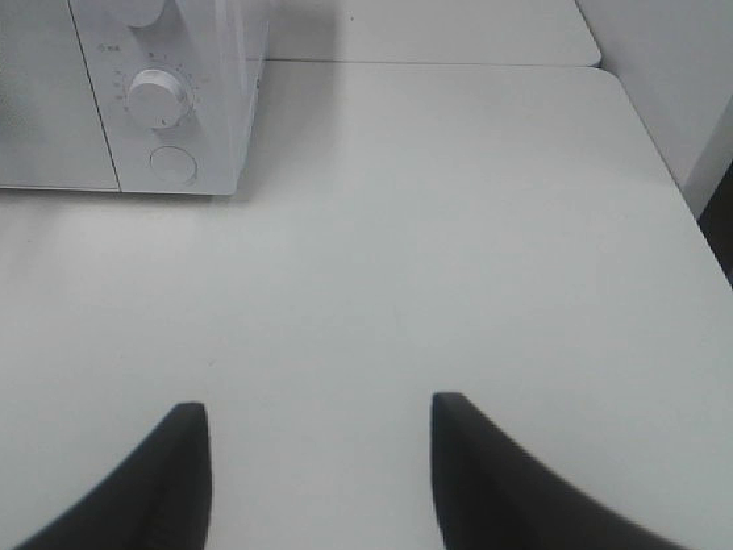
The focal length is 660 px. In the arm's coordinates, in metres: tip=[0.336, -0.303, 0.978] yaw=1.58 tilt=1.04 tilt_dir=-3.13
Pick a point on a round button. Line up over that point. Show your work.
Round button: pixel (173, 163)
Spot straight below the gripper: below the picture
Gap right in the picture ≈ -0.100 m
Gap up in the picture ≈ 0.325 m
Picture right, in the arm's axes = (cos(yaw), sin(yaw)) = (cos(1.58), sin(1.58)) = (-0.009, 1.000)
Picture up, in the arm's axes = (-sin(yaw), cos(yaw)) = (-1.000, -0.009)
Move = gap right × picture right + gap up × picture up = -0.100 × (-0.009, 1.000) + 0.325 × (-1.000, -0.009) = (-0.324, -0.103) m
New position = tip + move = (0.336, -0.303) + (-0.324, -0.103) = (0.012, -0.406) m
Length of the move = √((-0.324)² + (-0.103)²) = 0.340 m
Lined up to begin with (within 0.02 m)? 0.340 ≥ 0.02, so no
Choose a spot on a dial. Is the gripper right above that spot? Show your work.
Dial: pixel (134, 1)
Spot straight below the gripper: below the picture
Gap right in the picture ≈ -0.102 m
Gap up in the picture ≈ 0.320 m
Picture right, in the arm's axes = (cos(yaw), sin(yaw)) = (cos(1.58), sin(1.58)) = (-0.009, 1.000)
Picture up, in the arm's axes = (-sin(yaw), cos(yaw)) = (-1.000, -0.009)
Move = gap right × picture right + gap up × picture up = -0.102 × (-0.009, 1.000) + 0.320 × (-1.000, -0.009) = (-0.319, -0.105) m
New position = tip + move = (0.336, -0.303) + (-0.319, -0.105) = (0.017, -0.408) m
Length of the move = √((-0.319)² + (-0.105)²) = 0.336 m
Lined up (within 0.02 m)? 0.336 ≥ 0.02, so no
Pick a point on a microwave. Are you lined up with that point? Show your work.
Microwave: pixel (94, 84)
Spot straight below the gripper: below the picture
Gap right in the picture ≈ -0.144 m
Gap up in the picture ≈ 0.331 m
Picture right, in the arm's axes = (cos(yaw), sin(yaw)) = (cos(1.58), sin(1.58)) = (-0.009, 1.000)
Picture up, in the arm's axes = (-sin(yaw), cos(yaw)) = (-1.000, -0.009)
Move = gap right × picture right + gap up × picture up = -0.144 × (-0.009, 1.000) + 0.331 × (-1.000, -0.009) = (-0.330, -0.147) m
New position = tip + move = (0.336, -0.303) + (-0.330, -0.147) = (0.006, -0.450) m
Length of the move = √((-0.330)² + (-0.147)²) = 0.361 m
Lined up (within 0.02 m)? 0.361 ≥ 0.02, so no
